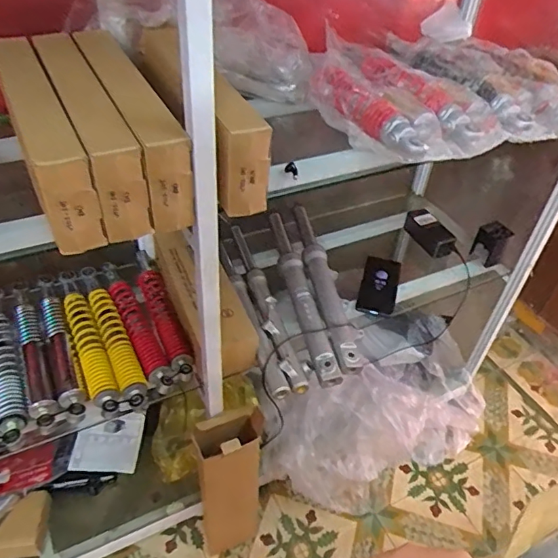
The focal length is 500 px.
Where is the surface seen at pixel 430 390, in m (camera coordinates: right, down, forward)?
(0.392, 0.291, 1.294)

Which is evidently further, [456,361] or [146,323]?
[456,361]

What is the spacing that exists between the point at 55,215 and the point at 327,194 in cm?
76.1

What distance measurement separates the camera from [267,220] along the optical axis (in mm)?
1142

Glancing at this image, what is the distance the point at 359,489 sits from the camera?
3.853 feet

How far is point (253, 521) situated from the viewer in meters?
1.107

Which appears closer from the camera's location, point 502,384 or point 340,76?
point 340,76

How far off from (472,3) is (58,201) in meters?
0.921

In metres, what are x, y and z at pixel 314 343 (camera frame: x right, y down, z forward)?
(0.065, 0.116, 0.897)

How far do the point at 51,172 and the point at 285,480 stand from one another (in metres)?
0.911

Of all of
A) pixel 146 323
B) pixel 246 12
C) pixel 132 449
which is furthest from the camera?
pixel 132 449

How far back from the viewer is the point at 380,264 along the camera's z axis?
1.077 m

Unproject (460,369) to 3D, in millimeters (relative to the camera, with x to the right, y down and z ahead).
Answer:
(468, 233, 1287)

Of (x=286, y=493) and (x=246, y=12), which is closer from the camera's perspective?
(x=246, y=12)

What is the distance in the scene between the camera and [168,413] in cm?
113.0

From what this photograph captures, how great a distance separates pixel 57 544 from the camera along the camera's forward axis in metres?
1.108

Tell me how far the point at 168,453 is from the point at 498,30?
1.267 metres

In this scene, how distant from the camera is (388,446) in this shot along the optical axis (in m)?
1.109

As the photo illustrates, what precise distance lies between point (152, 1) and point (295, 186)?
345 millimetres

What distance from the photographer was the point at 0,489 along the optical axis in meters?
0.982

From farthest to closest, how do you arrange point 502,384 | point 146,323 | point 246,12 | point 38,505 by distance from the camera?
point 502,384, point 38,505, point 146,323, point 246,12

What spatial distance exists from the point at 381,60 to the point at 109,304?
67.0 cm

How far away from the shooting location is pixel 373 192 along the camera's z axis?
124.7 centimetres
